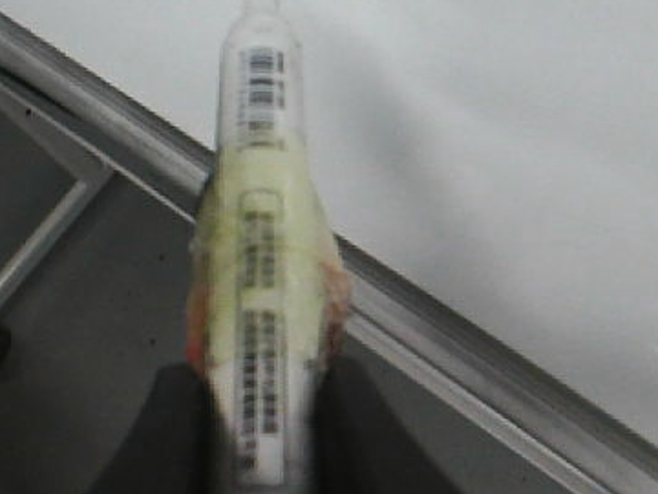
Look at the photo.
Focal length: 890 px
Q1. Compute the norm of the vector from the spot at pixel (397, 152) to the spot at pixel (236, 432).
1: 1207 millimetres
2: 587 millimetres
3: 139 millimetres
4: 285 millimetres
A1. 3: 139 millimetres

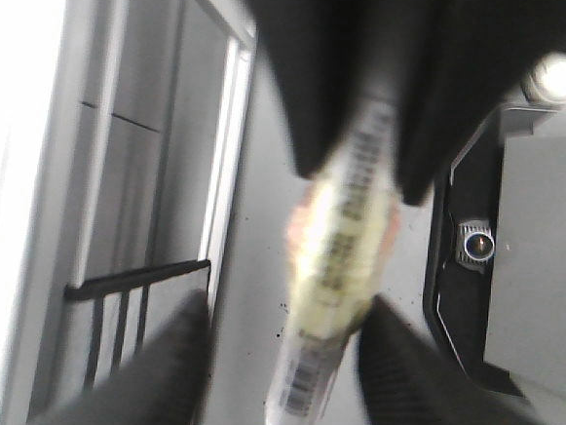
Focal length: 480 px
Q2. Compute the norm of the vector from the spot at pixel (528, 207) to the spot at pixel (157, 337).
1: 478 millimetres
2: 751 millimetres
A2. 2: 751 millimetres

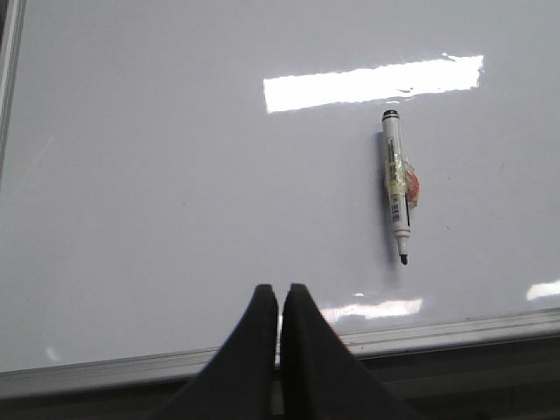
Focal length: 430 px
Q3. Compute the norm of the vector from the spot at pixel (305, 205) to the spot at pixel (370, 351).
1: 129 millimetres
2: 189 millimetres
3: 279 millimetres
A3. 1: 129 millimetres

